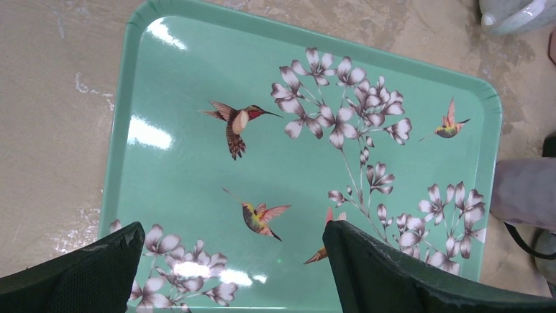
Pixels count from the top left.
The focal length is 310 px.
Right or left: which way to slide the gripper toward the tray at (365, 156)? Right
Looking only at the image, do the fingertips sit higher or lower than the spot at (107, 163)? Lower
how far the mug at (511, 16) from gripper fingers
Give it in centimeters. Approximately 38.0 centimeters
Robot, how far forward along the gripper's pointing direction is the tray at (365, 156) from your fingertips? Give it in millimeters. Approximately 173 millimeters
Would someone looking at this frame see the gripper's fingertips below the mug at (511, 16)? Yes
